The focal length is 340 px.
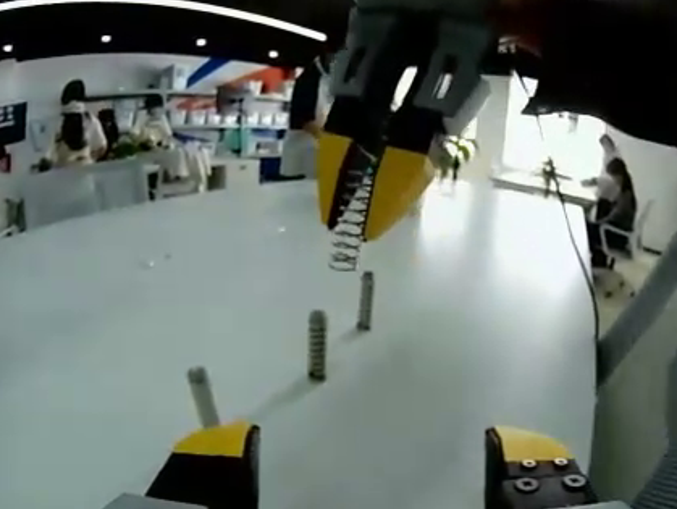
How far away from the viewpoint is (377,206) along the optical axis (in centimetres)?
15.6

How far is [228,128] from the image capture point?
12.851 feet

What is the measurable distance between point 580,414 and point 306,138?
1517mm

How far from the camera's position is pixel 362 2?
15.3 cm

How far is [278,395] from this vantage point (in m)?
0.240

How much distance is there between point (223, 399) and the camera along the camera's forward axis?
229 millimetres

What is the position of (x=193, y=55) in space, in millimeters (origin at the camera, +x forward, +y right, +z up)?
(3884, -2104, 2751)

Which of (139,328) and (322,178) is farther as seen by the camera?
(139,328)

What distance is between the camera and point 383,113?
17.1 centimetres

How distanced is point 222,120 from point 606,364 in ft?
14.552

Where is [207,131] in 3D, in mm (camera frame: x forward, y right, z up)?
(3961, -1701, 1561)

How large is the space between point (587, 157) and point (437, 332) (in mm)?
4397

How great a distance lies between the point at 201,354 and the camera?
0.920ft

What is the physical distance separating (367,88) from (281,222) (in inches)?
24.45

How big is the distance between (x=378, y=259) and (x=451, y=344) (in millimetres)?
250

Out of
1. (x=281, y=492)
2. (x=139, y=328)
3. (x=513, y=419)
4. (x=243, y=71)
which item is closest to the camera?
(x=281, y=492)

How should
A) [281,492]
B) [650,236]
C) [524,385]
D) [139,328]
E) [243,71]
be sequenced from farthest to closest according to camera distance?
[243,71]
[650,236]
[139,328]
[524,385]
[281,492]

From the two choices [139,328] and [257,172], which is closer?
[139,328]

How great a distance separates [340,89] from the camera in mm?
167

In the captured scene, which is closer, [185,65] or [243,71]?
[185,65]

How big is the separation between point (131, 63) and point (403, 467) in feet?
16.859

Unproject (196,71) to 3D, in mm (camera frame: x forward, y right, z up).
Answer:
(4046, -2072, 2559)

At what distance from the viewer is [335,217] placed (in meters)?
0.171
